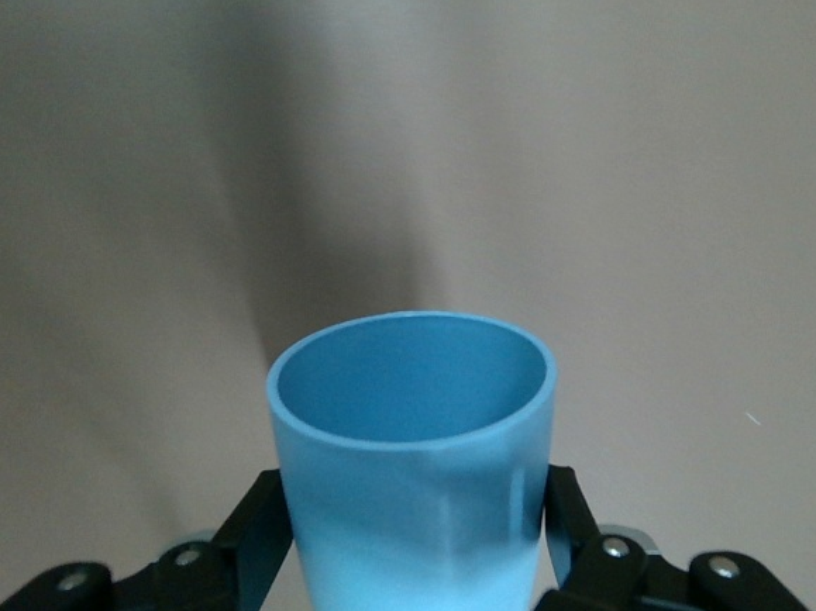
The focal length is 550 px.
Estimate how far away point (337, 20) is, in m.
0.228
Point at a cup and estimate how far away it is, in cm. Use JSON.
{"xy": [412, 416], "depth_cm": 18.4}
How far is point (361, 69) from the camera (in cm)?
23.1
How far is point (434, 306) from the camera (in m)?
0.238
